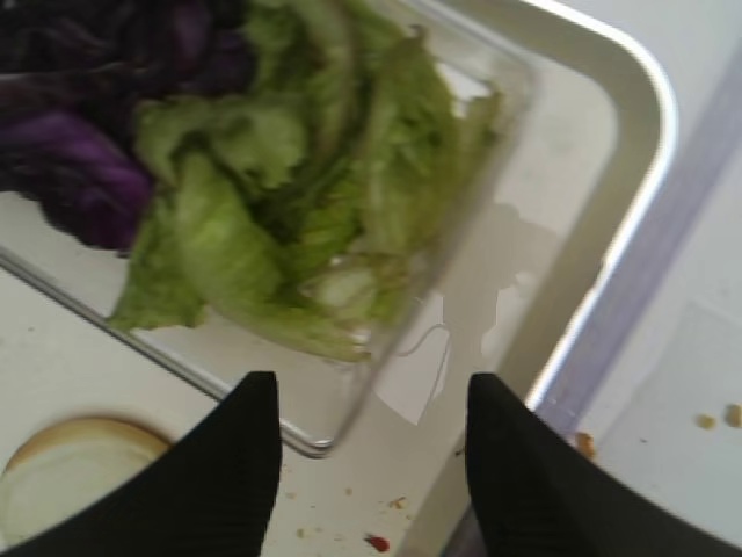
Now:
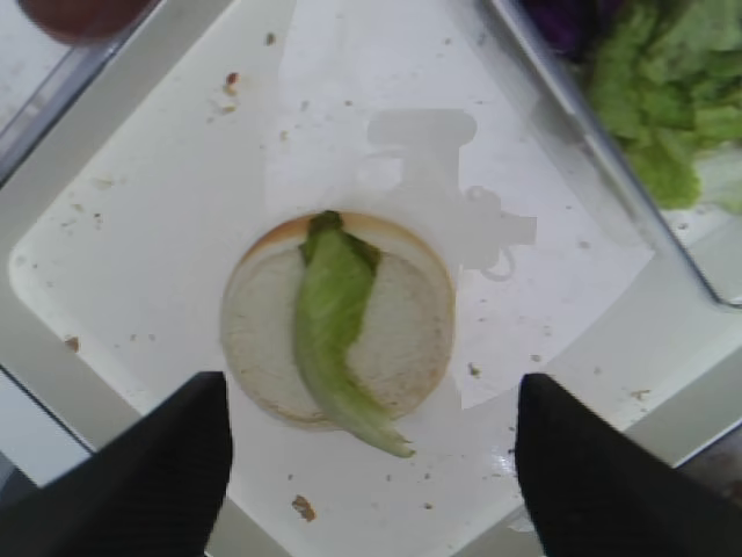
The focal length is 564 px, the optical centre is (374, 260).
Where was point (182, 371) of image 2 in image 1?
out of view
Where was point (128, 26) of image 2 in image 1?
out of view
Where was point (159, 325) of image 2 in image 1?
out of view
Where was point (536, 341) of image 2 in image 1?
hidden
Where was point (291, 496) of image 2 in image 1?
out of view
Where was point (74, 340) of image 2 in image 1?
out of view
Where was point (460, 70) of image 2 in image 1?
[103, 271]
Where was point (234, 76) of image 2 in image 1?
out of view
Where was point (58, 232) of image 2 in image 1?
out of view
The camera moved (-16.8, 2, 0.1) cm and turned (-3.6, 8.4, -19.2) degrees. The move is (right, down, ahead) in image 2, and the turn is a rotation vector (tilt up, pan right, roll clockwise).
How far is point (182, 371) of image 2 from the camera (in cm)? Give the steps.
Match in image 1: out of view, so can't triangulate
Estimated depth ≈ 24.9 cm
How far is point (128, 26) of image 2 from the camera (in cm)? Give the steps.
Match in image 1: out of view, so can't triangulate
Estimated depth ≈ 20.7 cm
